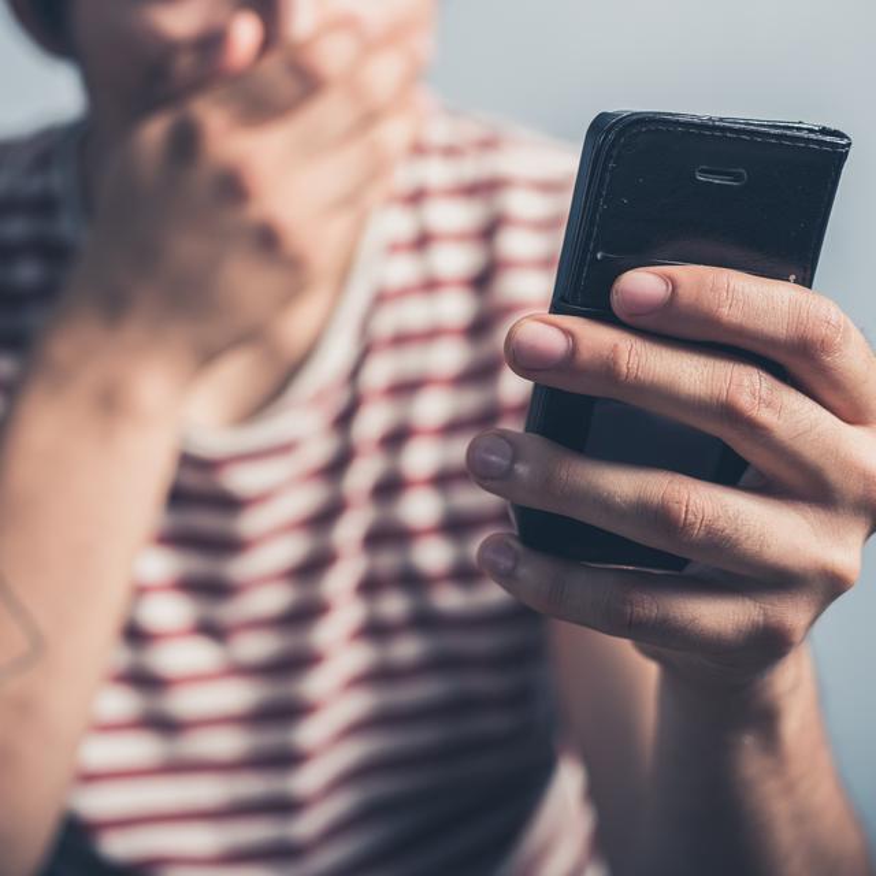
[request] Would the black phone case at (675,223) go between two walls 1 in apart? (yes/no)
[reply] No
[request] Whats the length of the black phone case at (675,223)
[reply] I'd put the black phone case at (675,223) at 5.0 in.
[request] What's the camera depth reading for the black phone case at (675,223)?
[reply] Depth: 15.7 in.
